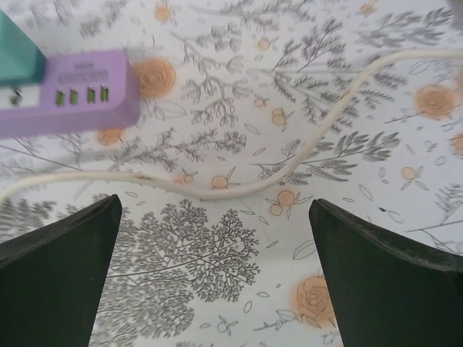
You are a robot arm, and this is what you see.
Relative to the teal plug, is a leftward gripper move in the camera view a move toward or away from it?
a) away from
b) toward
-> b
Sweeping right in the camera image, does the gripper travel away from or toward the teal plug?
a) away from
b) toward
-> a
